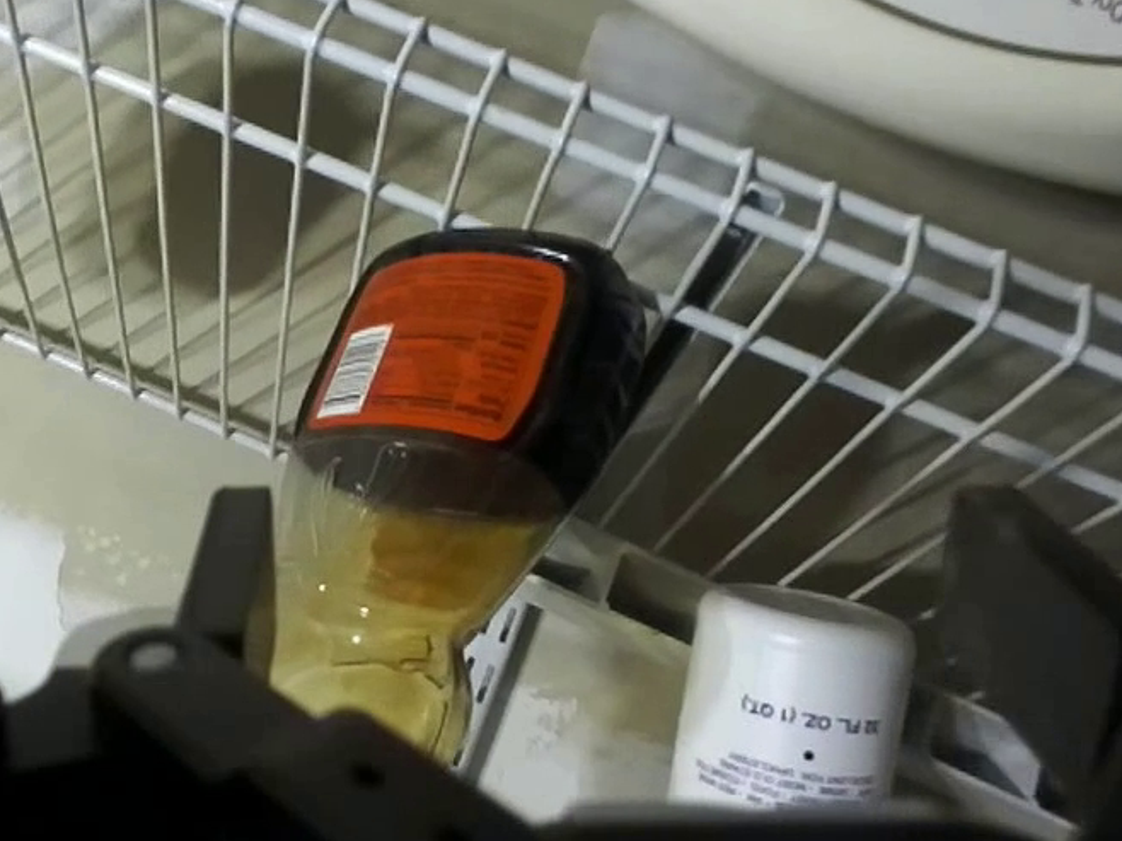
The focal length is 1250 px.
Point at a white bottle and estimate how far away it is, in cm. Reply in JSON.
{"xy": [800, 655], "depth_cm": 44.0}
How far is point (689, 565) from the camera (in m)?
0.53
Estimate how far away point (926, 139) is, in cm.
49.3
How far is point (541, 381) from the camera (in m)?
0.35
